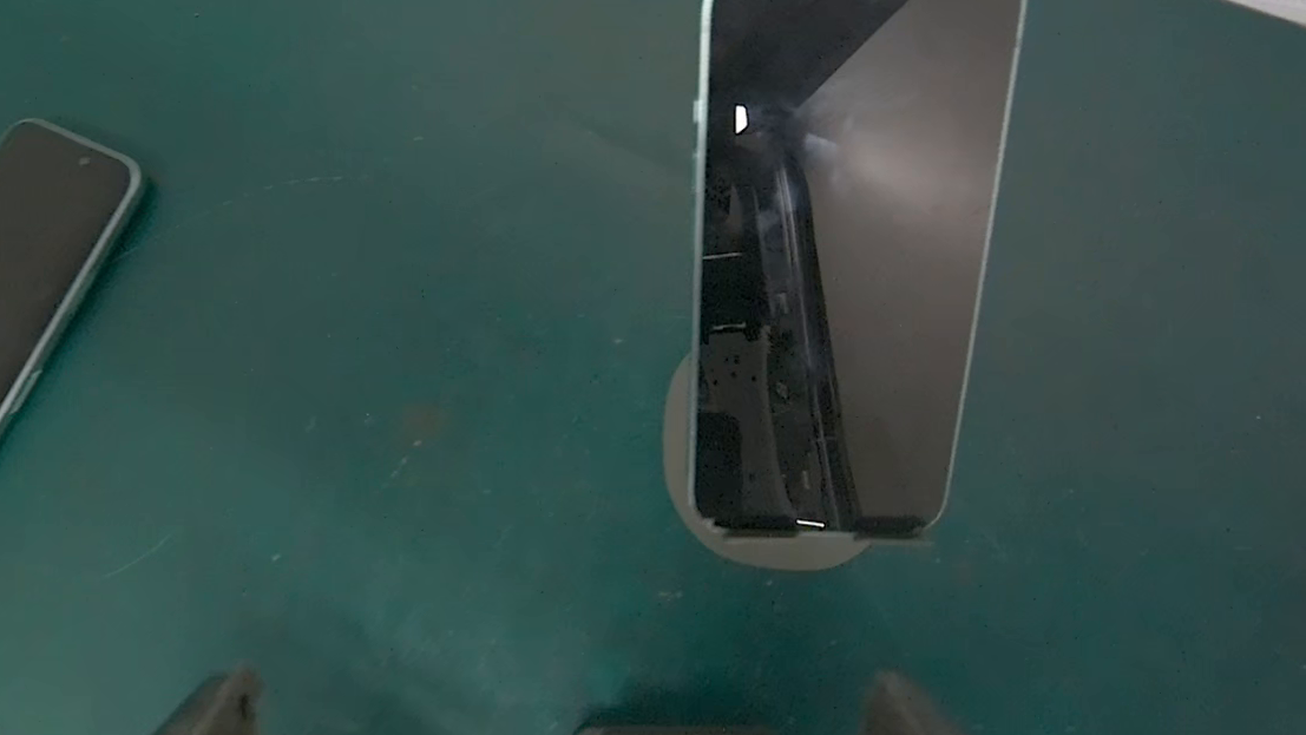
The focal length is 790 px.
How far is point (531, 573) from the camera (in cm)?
28.3
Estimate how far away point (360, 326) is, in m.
0.32
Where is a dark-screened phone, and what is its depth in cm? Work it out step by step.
Position in the image: (853, 244)
Opposite edges: (697, 240), (986, 264)
Apparent size = sqrt((986 - 697)^2 + (264 - 240)^2) = 290 px
True size: about 7.1 cm
Depth = focal length * true size / apparent size = 790 * 7.1 / 290 = 19.3 cm
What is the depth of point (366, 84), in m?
0.36
